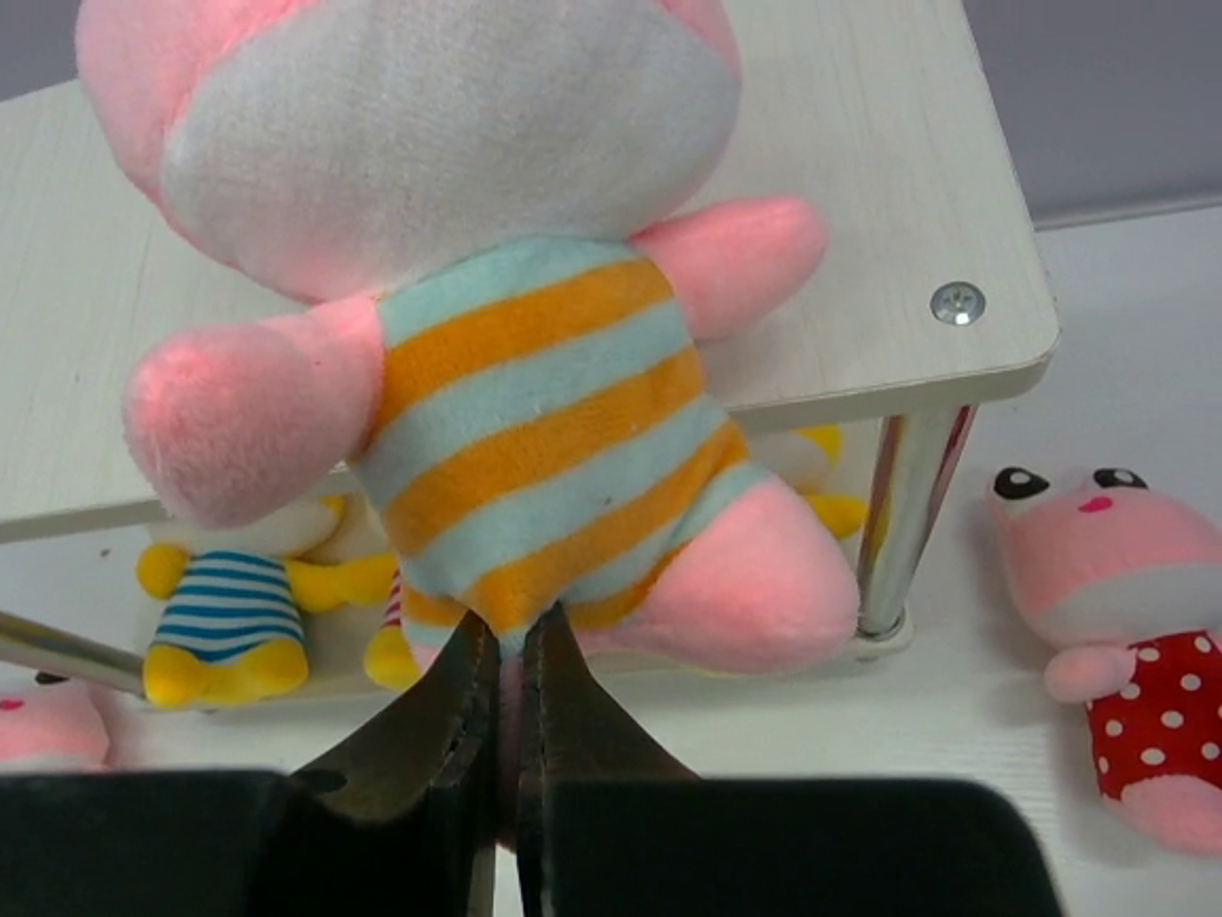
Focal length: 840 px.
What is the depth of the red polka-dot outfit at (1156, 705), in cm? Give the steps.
Physical span ≈ 6.0 cm
Edges: (1149, 643), (1165, 773)
Apparent span = √((1165 - 1149)² + (773 - 643)²) = 131 px
Depth = focal length · physical span / apparent span = 840 · 6.0 / 131 = 38.5 cm
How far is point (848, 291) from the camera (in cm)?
19.9
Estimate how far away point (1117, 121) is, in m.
0.500
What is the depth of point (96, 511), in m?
0.244
